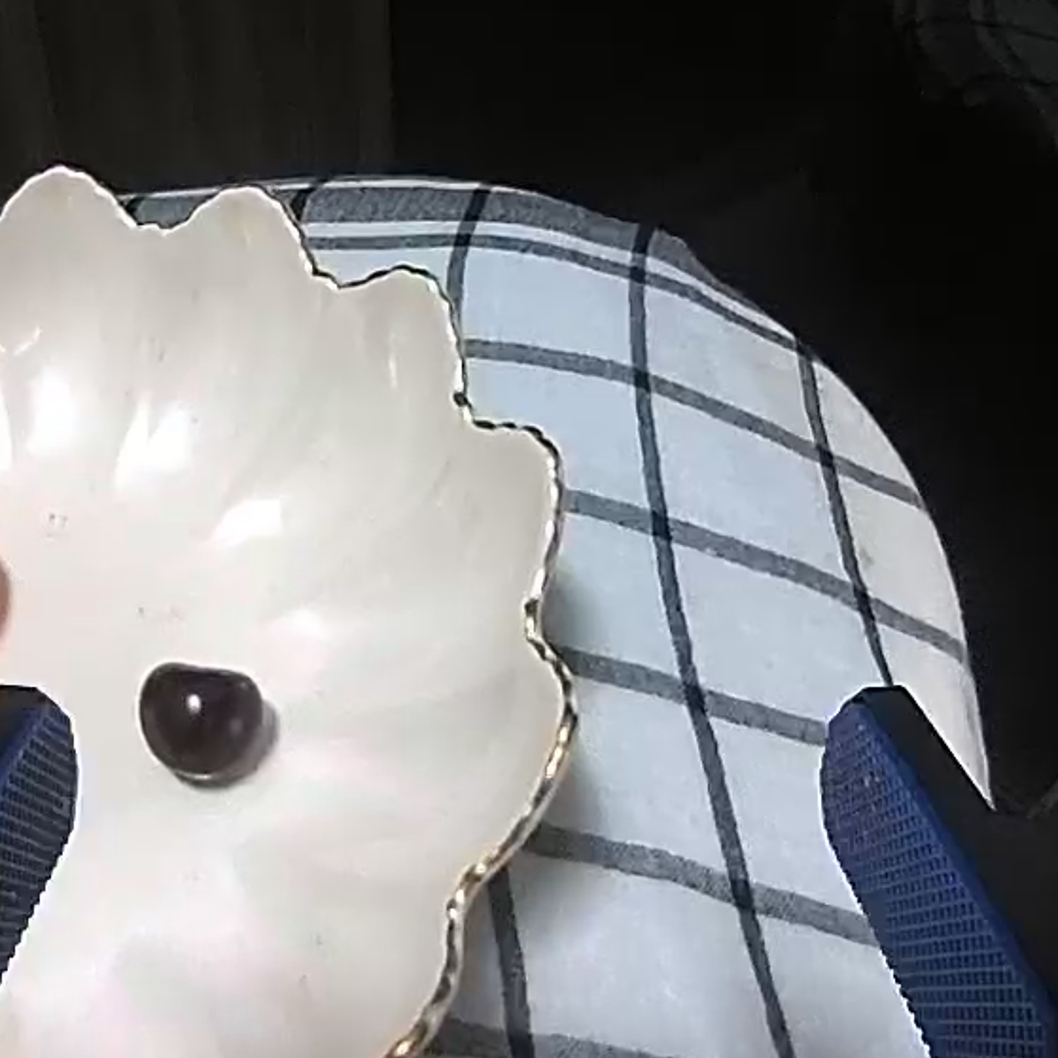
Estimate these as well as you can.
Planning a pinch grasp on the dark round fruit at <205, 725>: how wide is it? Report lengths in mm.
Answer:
About 30 mm across.
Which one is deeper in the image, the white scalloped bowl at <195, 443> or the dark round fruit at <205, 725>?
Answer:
The white scalloped bowl is farther.
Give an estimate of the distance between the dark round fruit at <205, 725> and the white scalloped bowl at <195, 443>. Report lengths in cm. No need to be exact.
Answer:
It comes to 9 cm.
